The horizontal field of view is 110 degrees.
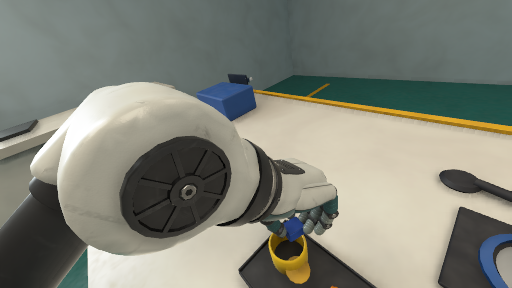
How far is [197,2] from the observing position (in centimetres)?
250.0

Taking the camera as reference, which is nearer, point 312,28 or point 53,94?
point 53,94

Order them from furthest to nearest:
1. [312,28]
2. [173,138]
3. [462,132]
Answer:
1. [312,28]
2. [462,132]
3. [173,138]

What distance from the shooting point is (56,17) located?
1.750m

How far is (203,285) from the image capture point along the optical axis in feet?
1.130

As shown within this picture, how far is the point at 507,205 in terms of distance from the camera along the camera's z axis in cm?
35.2

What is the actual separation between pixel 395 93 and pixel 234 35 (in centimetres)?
258.8

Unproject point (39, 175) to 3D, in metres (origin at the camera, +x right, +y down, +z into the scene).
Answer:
(-0.120, 0.017, 0.100)

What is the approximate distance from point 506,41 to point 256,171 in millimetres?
3485

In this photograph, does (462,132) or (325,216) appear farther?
(462,132)

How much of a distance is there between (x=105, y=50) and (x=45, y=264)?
274.2cm

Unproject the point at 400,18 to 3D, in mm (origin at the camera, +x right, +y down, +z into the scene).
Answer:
(1983, -1722, 2472)

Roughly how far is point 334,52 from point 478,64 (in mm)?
1840

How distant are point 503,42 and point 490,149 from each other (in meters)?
2.830

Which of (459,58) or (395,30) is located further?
(395,30)

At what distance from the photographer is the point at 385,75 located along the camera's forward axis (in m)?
2.925

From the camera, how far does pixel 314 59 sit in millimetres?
3677

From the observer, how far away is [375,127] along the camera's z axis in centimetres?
64.4

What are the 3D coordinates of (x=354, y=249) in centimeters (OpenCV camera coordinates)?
(18.8, 20.1, 34.3)

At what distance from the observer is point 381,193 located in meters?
0.427

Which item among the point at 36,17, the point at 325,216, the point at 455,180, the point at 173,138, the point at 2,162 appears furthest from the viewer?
the point at 36,17

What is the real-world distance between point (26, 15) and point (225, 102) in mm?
2302

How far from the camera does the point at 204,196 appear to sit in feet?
0.267
